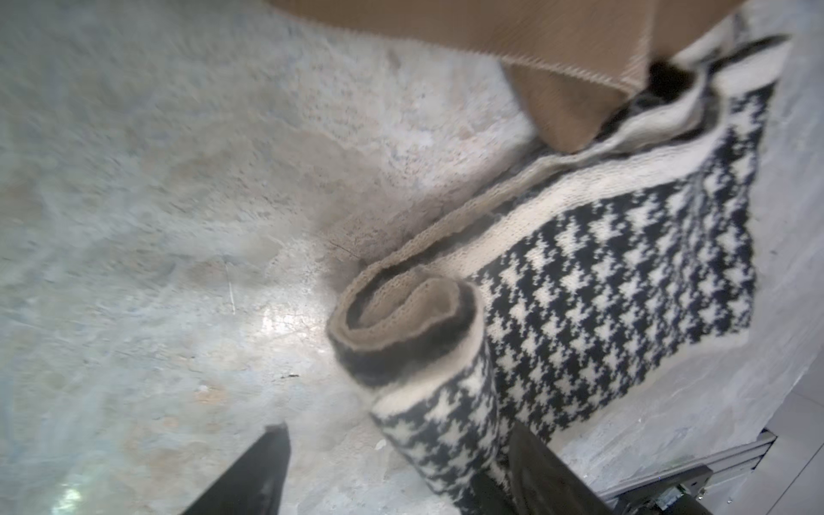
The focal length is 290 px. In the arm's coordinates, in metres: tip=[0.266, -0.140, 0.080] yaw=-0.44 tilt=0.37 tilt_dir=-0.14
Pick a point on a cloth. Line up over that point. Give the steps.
Cloth: pixel (553, 292)
Going straight down, the gripper lands at: (361, 321)
Error right in the picture ≈ 0.123 m
Error up in the picture ≈ -0.002 m
Picture right, in the arm's axes = (cos(yaw), sin(yaw)) = (cos(-0.44), sin(-0.44)) = (0.905, -0.426)
Picture up, in the arm's axes = (-sin(yaw), cos(yaw)) = (0.426, 0.905)
Move = error right × picture right + error up × picture up = 0.123 × (0.905, -0.426) + (-0.002) × (0.426, 0.905) = (0.110, -0.054) m
Goal = tip + move = (0.266, -0.140) + (0.110, -0.054) = (0.376, -0.194) m
Length of the move = √(0.110² + (-0.054)²) = 0.123 m
Lined up to begin with (within 0.02 m)? 0.123 ≥ 0.02, so no
